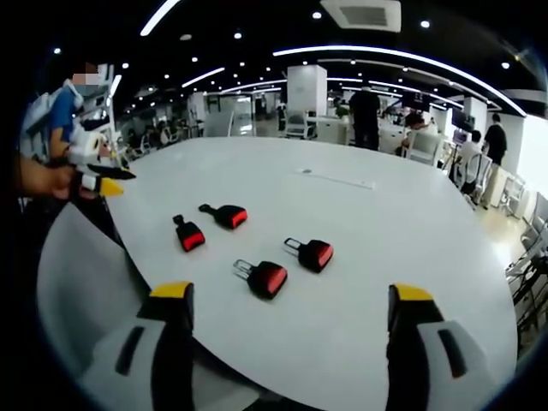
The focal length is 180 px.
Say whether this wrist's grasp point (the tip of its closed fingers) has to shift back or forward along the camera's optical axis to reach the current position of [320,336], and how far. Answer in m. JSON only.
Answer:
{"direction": "forward", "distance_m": 0.064}

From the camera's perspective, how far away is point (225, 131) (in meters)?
1.584

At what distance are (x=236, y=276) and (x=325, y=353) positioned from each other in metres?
0.183

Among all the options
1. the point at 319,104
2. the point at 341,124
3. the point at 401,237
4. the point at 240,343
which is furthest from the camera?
the point at 319,104

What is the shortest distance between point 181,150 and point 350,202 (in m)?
1.365

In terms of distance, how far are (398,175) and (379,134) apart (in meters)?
2.317

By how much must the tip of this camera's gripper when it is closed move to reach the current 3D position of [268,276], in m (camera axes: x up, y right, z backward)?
(-0.036, -0.024, -0.124)

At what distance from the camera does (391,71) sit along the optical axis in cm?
343.4

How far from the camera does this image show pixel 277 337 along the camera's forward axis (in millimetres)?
191

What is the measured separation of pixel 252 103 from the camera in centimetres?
562.2

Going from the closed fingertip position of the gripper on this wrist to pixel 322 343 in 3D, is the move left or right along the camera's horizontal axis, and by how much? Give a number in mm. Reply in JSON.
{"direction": "right", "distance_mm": 47}

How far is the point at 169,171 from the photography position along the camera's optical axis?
2.622 ft

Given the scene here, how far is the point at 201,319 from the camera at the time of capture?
0.207 metres

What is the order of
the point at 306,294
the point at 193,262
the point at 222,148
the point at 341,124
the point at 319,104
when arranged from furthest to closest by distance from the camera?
the point at 319,104
the point at 341,124
the point at 222,148
the point at 193,262
the point at 306,294

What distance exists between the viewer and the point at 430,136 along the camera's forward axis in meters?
1.611

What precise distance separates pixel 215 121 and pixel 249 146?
2.976 ft

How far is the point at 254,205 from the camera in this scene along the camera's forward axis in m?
0.480

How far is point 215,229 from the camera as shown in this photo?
1.269ft

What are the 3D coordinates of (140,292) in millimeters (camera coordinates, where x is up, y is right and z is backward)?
(-155, -263, -234)

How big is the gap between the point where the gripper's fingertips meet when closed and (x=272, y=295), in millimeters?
132

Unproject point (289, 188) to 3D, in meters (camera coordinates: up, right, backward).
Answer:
(0.063, 0.023, -0.563)

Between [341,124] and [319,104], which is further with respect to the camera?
[319,104]

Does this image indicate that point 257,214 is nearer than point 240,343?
No

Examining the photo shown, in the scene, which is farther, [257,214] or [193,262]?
[257,214]

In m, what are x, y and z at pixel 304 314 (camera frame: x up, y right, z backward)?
(-0.147, 0.031, -0.221)

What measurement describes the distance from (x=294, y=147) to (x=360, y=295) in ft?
3.179

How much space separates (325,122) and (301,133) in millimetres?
489
